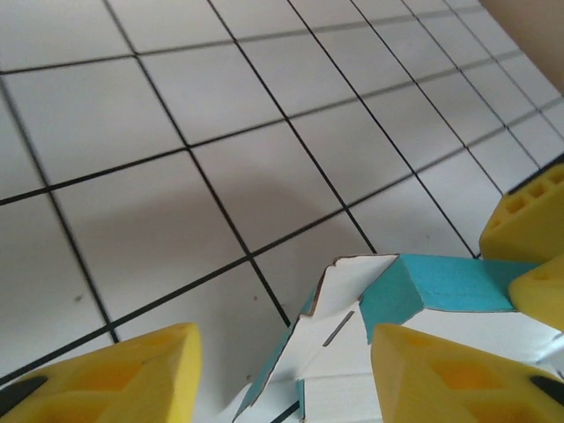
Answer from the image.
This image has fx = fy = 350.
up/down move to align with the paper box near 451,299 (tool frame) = 2.1 centimeters down
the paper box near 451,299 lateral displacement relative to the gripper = 6.8 centimeters right
